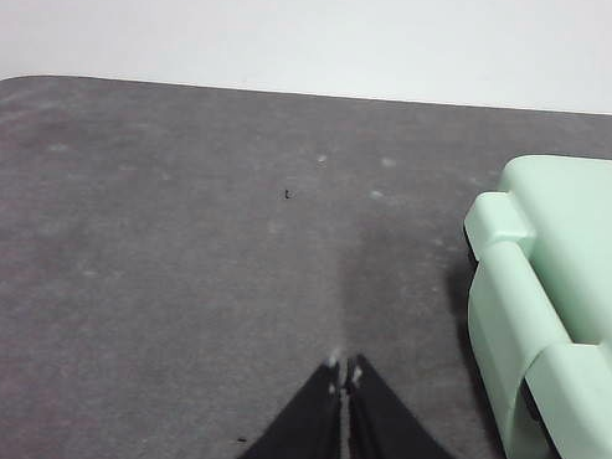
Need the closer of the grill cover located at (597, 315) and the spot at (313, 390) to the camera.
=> spot at (313, 390)
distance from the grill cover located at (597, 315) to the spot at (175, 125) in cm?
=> 47
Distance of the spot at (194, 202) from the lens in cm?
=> 44
